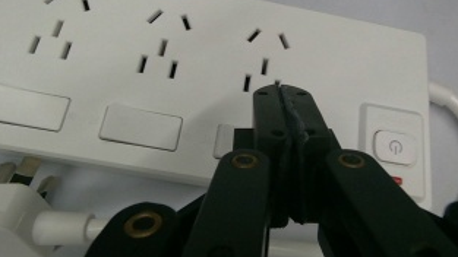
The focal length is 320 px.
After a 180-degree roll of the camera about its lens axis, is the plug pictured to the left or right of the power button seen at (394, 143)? right
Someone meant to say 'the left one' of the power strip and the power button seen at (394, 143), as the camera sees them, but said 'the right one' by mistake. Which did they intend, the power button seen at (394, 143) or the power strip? the power strip
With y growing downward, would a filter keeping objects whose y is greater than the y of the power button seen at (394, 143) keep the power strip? no
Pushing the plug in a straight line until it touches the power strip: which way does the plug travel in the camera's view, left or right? right
